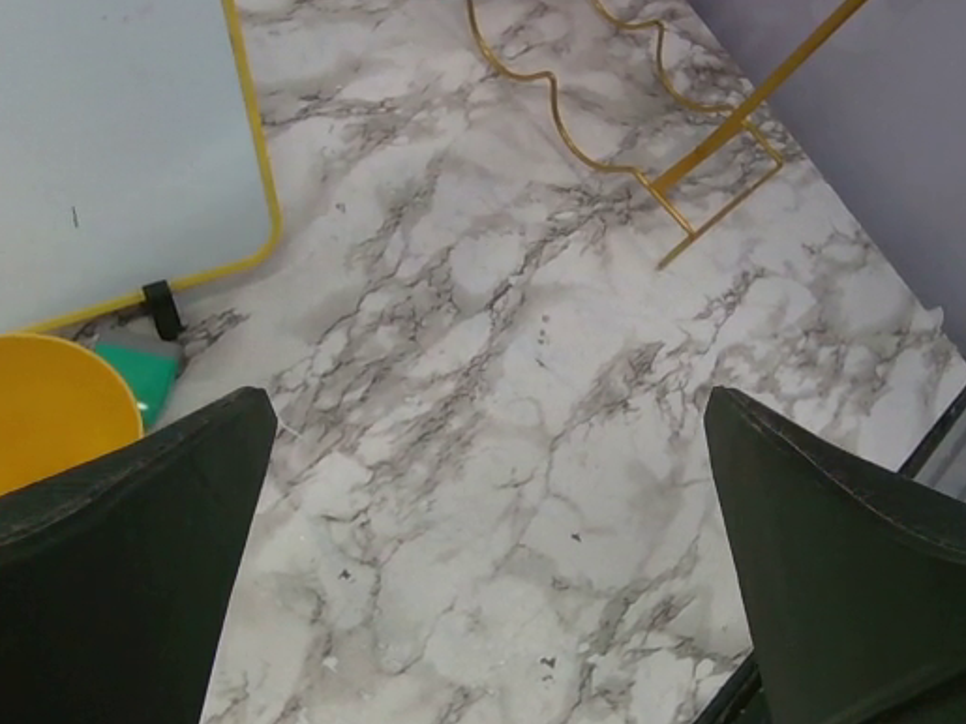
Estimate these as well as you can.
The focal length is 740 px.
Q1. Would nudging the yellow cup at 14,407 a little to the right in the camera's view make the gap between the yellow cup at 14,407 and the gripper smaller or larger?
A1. smaller

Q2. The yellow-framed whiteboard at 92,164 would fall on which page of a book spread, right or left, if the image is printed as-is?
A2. left

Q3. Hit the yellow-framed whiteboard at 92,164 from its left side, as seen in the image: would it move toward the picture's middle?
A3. yes

